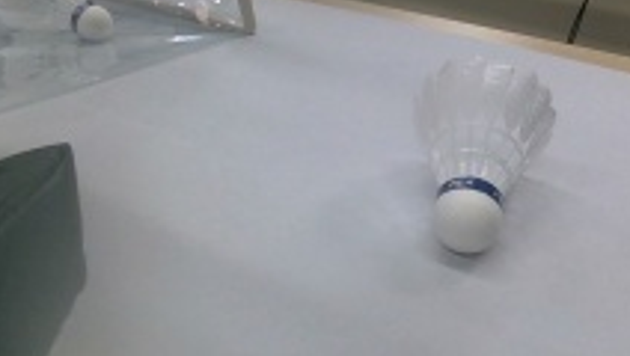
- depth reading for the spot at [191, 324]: 21.5 centimeters.
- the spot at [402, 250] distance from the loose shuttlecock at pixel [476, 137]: 5.4 centimeters.
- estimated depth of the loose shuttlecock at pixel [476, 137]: 25.7 centimeters.
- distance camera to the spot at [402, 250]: 25.0 centimeters.
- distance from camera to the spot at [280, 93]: 38.8 centimeters.
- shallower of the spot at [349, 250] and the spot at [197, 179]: The spot at [349, 250].
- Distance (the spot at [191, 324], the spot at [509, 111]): 14.9 centimeters.
